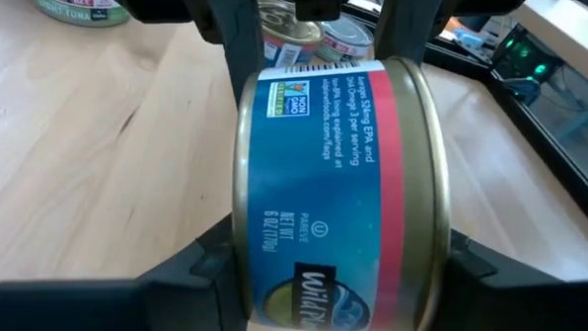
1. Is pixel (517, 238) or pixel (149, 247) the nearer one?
Pixel (149, 247) is closest.
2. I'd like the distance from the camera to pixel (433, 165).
0.07 m.
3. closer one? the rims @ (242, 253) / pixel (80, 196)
The rims @ (242, 253) is nearer the lens.
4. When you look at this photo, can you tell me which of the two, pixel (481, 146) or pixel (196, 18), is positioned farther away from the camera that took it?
I think pixel (481, 146).
